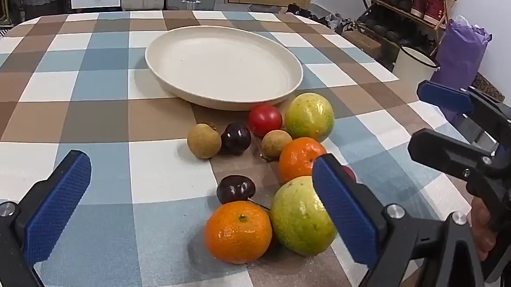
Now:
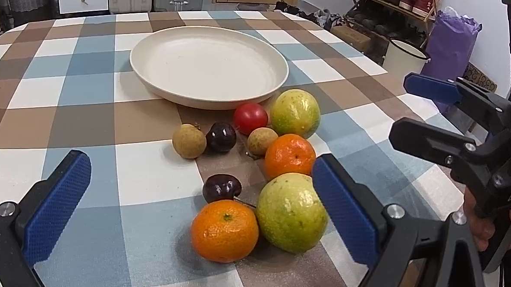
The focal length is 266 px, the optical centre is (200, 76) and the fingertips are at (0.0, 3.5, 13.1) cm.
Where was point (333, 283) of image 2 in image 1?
out of view
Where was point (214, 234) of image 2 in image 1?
[229, 235]
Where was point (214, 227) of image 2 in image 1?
[229, 228]
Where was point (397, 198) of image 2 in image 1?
[403, 204]
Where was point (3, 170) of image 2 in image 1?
[13, 163]
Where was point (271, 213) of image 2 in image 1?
[286, 216]
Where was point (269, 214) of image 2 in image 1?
[284, 216]
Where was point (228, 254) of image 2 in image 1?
[241, 255]
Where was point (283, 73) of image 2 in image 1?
[297, 76]
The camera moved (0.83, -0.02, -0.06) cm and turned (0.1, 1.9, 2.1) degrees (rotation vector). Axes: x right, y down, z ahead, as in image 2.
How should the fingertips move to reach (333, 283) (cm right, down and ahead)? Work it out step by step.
Same point in image 1: out of view, so can't triangulate
Depth ≈ 12.7 cm
Right of the camera ≈ 9.4 cm
Down from the camera ≈ 14.7 cm
From the fingertips = (right, down, depth) - fingertips = (9.4, 14.7, 12.7) - (0.0, 3.5, 13.1) = (9.4, 11.2, -0.4) cm
If I closed now, would that point be between the fingertips? no
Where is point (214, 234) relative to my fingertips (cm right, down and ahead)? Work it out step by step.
Same point in image 1: (229, 235)
Lens distortion: too large to triangulate
Depth ≈ 14.6 cm
Right of the camera ≈ 0.9 cm
Down from the camera ≈ 10.0 cm
From the fingertips = (right, down, depth) - fingertips = (0.9, 10.0, 14.6) - (0.0, 3.5, 13.1) = (0.9, 6.5, 1.5) cm
If I closed now, would that point be between the fingertips? no
